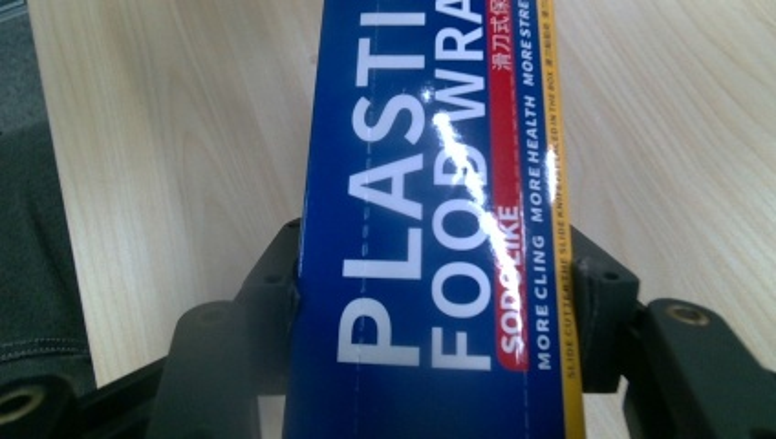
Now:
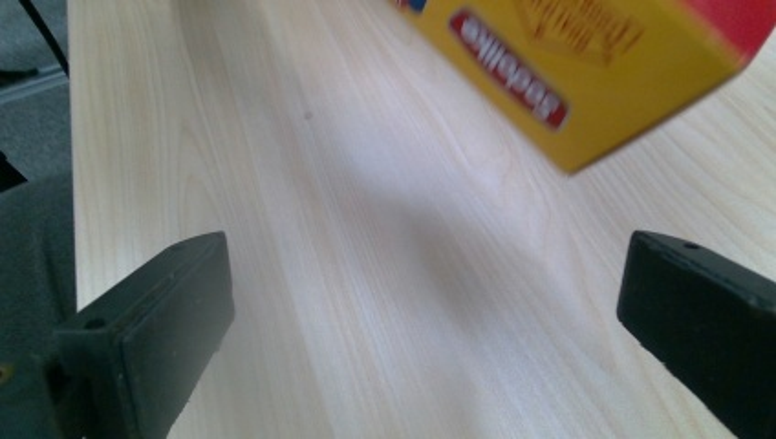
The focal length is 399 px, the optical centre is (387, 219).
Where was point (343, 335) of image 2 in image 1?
hidden
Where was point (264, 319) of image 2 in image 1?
hidden
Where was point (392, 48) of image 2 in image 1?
out of view
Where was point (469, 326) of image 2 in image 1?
hidden
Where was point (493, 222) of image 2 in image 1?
hidden
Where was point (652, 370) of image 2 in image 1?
hidden
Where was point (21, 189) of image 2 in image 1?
out of view
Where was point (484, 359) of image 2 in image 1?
hidden
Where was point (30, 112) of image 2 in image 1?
out of view
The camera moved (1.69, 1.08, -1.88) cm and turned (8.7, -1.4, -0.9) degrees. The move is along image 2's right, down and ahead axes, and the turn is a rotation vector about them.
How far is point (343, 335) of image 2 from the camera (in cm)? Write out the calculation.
Match in image 1: hidden, so can't triangulate
Estimated depth: about 19.7 cm
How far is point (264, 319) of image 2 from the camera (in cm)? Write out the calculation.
Match in image 1: hidden, so can't triangulate
Estimated depth: about 20.2 cm
